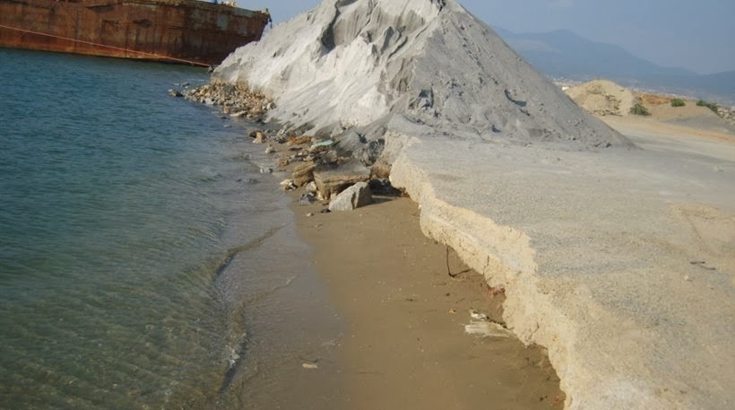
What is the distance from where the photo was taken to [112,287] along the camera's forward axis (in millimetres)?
5496

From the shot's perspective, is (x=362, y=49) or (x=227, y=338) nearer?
(x=227, y=338)

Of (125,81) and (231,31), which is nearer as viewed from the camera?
(125,81)

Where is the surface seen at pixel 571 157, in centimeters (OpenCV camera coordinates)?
(327, -76, 974)

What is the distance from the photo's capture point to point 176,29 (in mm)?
32281

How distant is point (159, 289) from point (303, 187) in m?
4.12

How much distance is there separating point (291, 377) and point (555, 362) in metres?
1.79

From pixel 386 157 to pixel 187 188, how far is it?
314 cm

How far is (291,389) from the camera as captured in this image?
4.14 m

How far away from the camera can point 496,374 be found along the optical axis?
421 cm

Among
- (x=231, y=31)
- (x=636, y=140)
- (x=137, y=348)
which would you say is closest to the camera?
(x=137, y=348)

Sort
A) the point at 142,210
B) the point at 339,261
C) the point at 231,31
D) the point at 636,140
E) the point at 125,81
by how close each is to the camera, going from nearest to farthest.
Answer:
the point at 339,261 < the point at 142,210 < the point at 636,140 < the point at 125,81 < the point at 231,31

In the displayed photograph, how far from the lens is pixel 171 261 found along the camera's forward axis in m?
6.23

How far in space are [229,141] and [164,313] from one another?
28.8 feet

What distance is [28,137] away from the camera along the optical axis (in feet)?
36.8

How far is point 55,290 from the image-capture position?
5336 mm

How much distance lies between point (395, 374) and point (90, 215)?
16.0 feet

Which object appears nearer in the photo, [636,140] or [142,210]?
[142,210]

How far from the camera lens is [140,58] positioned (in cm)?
3186

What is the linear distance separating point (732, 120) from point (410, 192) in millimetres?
24091

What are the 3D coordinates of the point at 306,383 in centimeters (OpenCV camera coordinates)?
(-42, 124, 421)

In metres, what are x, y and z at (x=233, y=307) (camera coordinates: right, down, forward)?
(-1.18, 0.90, 5.35)

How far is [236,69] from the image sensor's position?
2223cm
